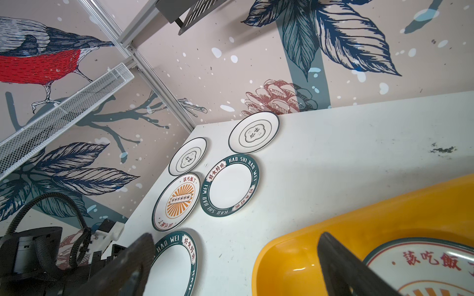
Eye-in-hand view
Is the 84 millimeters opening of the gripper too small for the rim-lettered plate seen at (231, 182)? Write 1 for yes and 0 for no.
1
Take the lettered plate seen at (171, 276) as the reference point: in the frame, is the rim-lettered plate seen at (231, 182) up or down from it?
up
